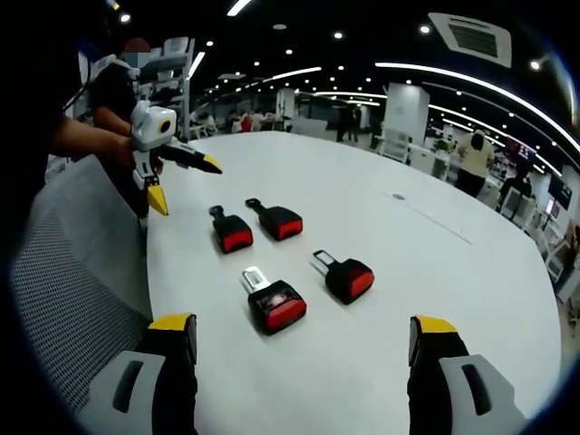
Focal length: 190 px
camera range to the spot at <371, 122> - 472 cm
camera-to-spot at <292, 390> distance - 13 cm
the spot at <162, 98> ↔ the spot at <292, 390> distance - 266 cm
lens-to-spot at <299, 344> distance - 17 cm
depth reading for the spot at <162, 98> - 150 cm
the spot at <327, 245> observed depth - 31 cm
